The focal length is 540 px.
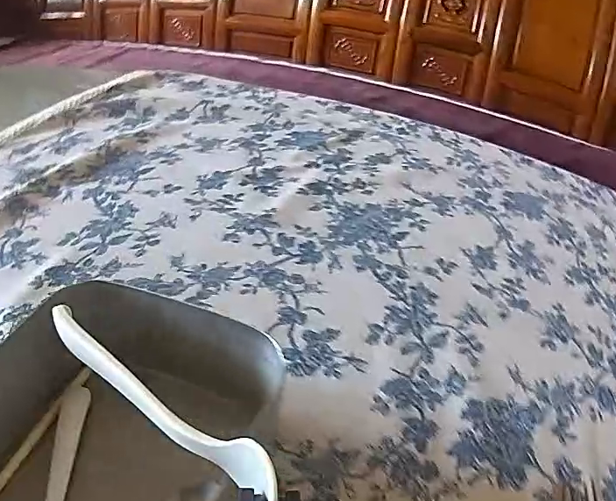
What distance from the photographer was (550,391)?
298 mm

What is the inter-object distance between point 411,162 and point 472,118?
2.054 feet

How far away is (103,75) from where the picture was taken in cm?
74.9

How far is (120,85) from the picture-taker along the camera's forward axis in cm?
69.5

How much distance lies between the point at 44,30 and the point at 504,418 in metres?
1.840

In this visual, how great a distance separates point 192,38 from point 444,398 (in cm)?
138.0

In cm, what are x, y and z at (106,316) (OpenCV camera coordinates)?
(-10.1, 3.0, 25.6)

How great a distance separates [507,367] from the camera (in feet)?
1.018

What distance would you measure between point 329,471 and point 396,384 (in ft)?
0.232

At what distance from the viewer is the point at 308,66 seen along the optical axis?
52.23 inches

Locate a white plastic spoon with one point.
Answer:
[141,398]

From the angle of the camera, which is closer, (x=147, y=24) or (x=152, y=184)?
(x=152, y=184)

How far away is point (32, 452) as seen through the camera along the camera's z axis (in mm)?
220

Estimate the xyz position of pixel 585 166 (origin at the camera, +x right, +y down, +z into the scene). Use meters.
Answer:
(0.558, -0.196, 0.990)

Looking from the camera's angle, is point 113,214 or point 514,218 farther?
point 514,218

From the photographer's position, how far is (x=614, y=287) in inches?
16.19

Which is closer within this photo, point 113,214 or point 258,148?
point 113,214

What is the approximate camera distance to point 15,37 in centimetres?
161.9
